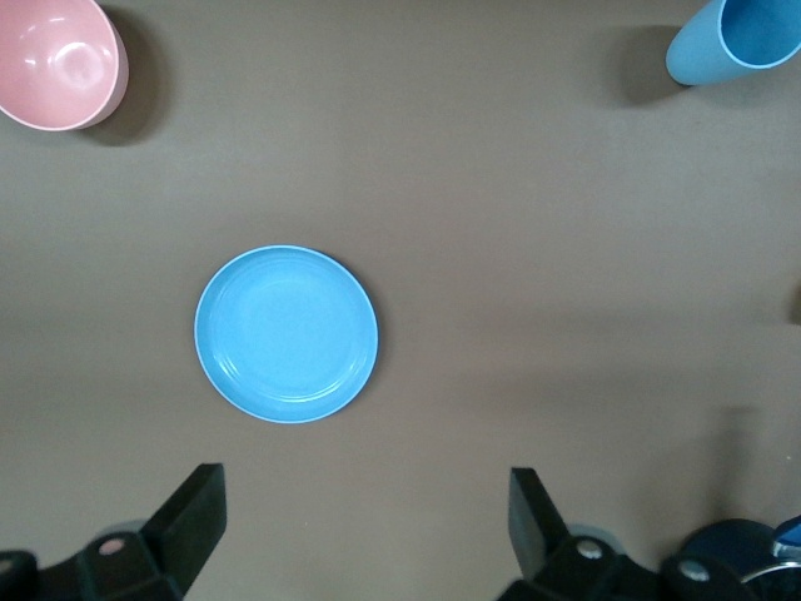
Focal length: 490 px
Prompt: Along the approach direction, how far is the blue plate near (284, 319) past the fingertips?
A) 14.9 in
B) 21.1 in
Response: A

Prompt: Align with the blue plate near (284, 319): left or right?
A) left
B) right
Response: A

